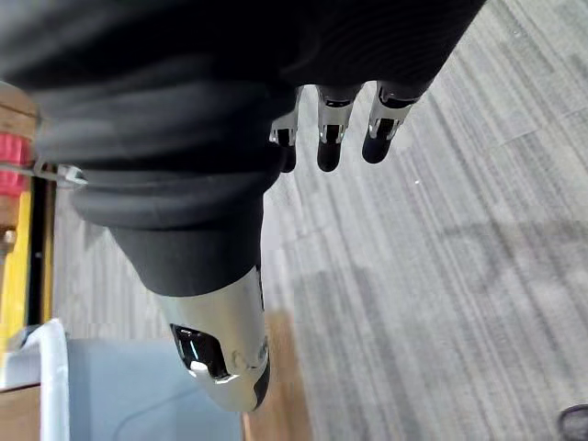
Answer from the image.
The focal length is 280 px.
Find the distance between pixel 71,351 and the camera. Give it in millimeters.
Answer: Somewhere near 386 mm.
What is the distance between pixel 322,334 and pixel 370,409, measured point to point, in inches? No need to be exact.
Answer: I'd say 7 in.
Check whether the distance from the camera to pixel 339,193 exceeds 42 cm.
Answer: Yes.
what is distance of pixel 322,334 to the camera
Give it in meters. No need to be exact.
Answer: Maybe 0.66 m.
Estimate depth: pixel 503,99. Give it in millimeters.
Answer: I'd estimate 510 mm.
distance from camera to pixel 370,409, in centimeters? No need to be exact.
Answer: 58 cm or so.
